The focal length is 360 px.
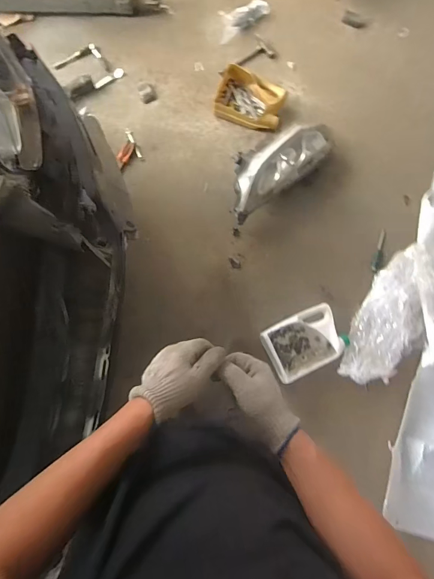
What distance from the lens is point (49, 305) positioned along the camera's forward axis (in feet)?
2.402

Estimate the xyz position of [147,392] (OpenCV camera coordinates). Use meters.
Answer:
(-0.088, 0.129, 0.446)

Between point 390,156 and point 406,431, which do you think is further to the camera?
point 390,156

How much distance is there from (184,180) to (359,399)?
1.205 m

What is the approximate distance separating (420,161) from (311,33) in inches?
30.44

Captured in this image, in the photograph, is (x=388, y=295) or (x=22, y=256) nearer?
(x=22, y=256)

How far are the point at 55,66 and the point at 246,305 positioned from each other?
132.7 cm

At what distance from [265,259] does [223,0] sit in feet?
4.137

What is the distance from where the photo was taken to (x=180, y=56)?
1.644 m

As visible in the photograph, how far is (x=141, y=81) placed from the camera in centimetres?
161.0

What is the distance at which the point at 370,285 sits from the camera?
1460mm

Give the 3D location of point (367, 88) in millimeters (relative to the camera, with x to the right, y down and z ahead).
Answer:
(735, -980, 1732)

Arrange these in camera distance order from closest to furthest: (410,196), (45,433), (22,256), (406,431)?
(22,256)
(45,433)
(406,431)
(410,196)

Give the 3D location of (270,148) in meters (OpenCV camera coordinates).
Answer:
(0.199, -0.528, 1.334)

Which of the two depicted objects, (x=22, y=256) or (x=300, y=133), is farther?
(x=300, y=133)

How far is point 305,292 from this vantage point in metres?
1.501

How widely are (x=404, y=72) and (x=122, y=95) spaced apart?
1348 mm

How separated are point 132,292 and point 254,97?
1.006m

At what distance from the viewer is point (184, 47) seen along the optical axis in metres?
1.650

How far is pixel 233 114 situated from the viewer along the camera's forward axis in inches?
61.52

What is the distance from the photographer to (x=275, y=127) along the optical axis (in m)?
1.517

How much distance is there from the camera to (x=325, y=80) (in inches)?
68.86

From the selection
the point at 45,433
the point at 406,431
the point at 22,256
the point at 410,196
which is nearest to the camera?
the point at 22,256
